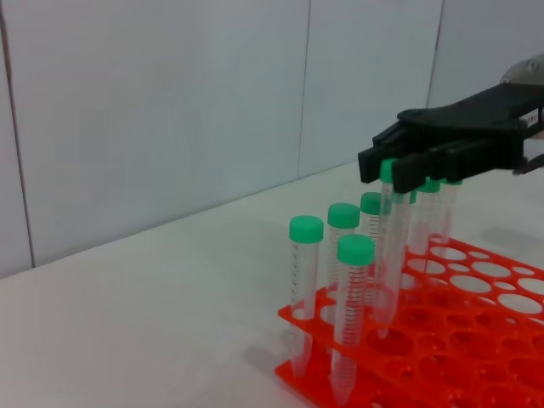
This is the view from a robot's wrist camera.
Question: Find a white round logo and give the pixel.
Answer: I'd need a view that shows the white round logo, and this one doesn't.

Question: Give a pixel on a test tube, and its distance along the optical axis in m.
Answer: 387,256, 0.326 m

